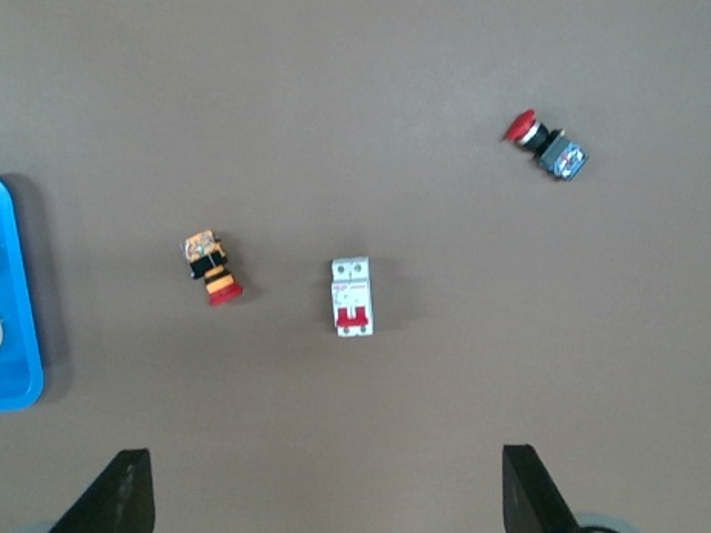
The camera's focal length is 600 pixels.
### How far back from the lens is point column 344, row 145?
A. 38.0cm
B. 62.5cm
B

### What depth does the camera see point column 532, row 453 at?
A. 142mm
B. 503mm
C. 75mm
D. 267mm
A

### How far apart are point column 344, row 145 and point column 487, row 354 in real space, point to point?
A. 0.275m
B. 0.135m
A

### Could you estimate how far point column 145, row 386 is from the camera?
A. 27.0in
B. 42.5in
A

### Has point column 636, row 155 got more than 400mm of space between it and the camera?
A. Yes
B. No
A

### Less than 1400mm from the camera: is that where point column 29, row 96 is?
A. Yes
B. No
A

